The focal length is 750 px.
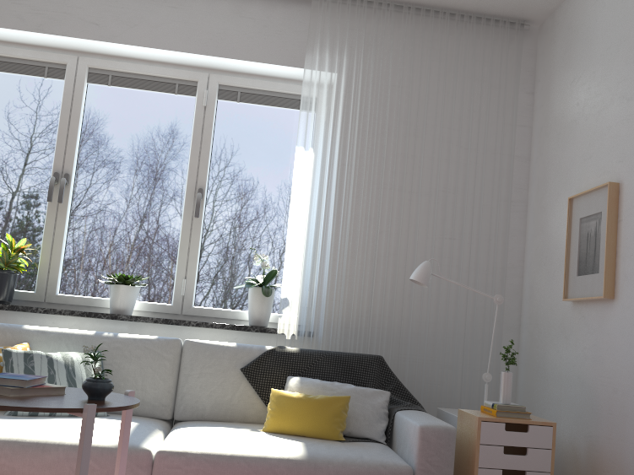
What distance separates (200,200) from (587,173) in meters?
2.14

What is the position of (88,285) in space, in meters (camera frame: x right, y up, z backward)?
(-1.31, -0.28, -4.36)

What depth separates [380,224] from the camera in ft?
14.0

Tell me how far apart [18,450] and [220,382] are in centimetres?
106

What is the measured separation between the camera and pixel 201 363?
3.77 metres

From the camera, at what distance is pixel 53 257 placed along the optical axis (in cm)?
433

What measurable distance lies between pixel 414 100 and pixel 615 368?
6.35 ft

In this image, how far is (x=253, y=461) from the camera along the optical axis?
2.99 metres

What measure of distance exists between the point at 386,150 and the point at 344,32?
28.7 inches

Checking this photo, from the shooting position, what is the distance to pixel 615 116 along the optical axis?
11.2 ft

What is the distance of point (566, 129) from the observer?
3955mm

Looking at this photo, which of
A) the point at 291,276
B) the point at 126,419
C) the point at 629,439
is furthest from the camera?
the point at 291,276

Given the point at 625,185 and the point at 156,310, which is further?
the point at 156,310

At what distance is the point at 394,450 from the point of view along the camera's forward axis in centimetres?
344

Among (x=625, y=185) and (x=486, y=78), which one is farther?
(x=486, y=78)

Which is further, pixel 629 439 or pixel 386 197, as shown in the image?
pixel 386 197

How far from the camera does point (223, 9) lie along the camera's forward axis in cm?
437

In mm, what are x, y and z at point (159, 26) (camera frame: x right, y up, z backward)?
(-893, 1203, -4318)

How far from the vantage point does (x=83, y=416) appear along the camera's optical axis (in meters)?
2.09

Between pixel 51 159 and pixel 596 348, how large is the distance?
124 inches

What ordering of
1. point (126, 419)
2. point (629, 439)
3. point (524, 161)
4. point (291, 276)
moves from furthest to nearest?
point (524, 161), point (291, 276), point (629, 439), point (126, 419)

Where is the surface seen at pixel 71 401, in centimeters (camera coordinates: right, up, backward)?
(-73, -48, -225)

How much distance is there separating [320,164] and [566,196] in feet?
4.45
